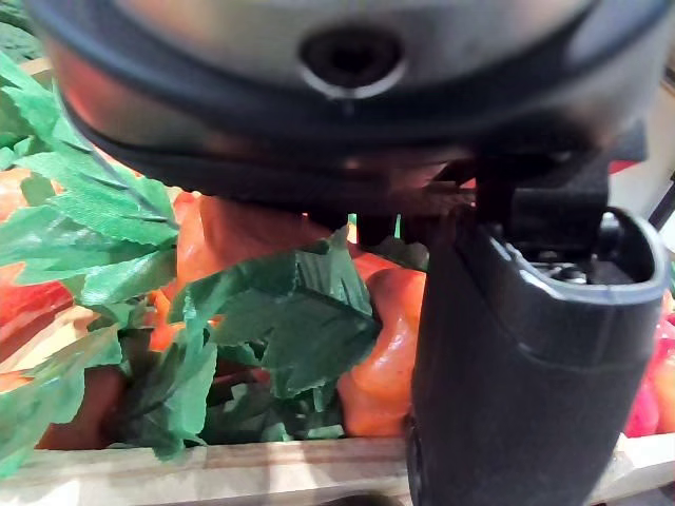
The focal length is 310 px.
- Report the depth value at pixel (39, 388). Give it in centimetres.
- It's roughly 8.9 cm from the lens.
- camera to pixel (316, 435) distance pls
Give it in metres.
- 0.117 m, roughly.
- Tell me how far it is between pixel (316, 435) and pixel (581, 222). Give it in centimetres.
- ~10.8 cm
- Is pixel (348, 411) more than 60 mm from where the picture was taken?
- yes
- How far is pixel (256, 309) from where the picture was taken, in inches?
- About 3.3 in.
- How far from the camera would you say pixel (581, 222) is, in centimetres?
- Its depth is about 5.1 cm.
